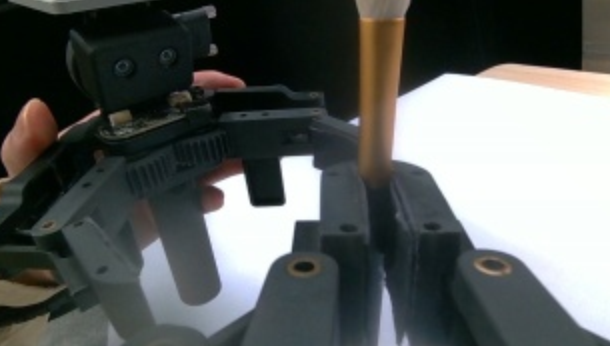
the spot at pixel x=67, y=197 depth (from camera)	6 inches
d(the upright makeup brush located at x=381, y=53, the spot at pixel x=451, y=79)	23 inches
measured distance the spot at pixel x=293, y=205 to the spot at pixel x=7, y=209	12 inches
